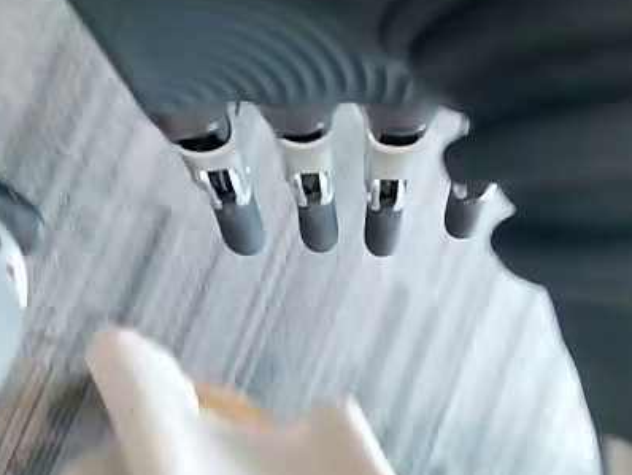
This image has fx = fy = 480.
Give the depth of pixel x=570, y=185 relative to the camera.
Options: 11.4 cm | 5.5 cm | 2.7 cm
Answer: 5.5 cm
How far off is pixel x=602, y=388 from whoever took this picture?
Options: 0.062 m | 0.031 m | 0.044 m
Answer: 0.062 m
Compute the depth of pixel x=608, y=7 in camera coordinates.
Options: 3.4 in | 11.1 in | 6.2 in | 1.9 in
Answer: 1.9 in
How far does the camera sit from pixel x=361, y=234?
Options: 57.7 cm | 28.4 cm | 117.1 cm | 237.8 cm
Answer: 57.7 cm
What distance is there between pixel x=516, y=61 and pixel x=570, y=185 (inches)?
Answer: 0.6 in
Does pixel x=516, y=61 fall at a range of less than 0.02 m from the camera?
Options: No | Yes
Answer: No
